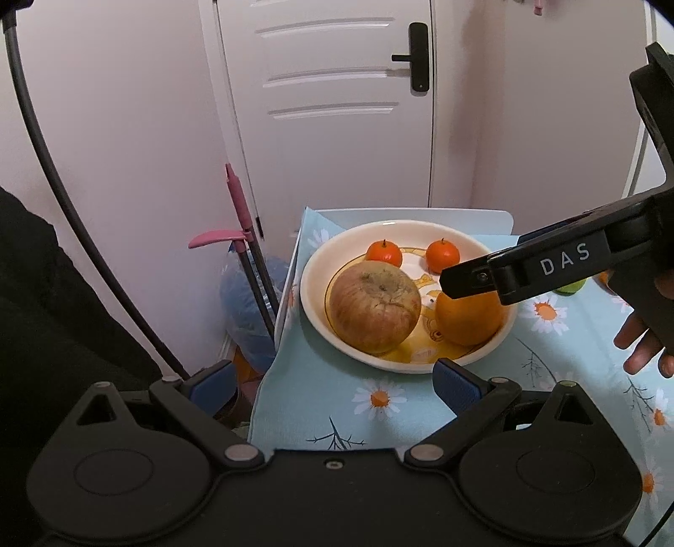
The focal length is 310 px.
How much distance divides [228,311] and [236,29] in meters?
1.022

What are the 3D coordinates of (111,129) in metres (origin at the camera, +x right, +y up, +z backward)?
(-0.503, 0.364, -0.502)

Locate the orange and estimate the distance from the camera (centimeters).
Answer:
[468,319], 22.5 centimeters

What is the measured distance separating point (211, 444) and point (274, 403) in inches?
6.61

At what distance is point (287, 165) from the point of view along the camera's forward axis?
119.4 centimetres

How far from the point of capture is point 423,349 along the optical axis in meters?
0.253

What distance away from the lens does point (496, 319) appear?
226 millimetres

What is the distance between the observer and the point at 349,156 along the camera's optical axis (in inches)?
45.50

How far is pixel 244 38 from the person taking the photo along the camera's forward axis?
0.828 m

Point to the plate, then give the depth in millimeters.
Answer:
[311,269], 298 millimeters

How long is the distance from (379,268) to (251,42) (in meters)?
1.118

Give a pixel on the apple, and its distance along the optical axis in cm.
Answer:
(374,304), 21.3 cm

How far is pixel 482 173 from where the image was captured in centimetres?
107.6

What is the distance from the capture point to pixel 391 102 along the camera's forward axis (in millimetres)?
993

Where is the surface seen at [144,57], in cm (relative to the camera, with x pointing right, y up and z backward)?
(-50.4, 61.8, -53.7)

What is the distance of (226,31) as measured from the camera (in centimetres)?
80.0

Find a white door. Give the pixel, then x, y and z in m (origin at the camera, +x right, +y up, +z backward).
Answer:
(337, 105), at (0.008, 0.684, -1.018)

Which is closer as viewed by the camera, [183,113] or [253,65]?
[183,113]

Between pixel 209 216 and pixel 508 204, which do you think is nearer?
pixel 508 204

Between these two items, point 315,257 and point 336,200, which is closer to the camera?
point 315,257

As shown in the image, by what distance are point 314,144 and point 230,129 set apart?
0.340 meters
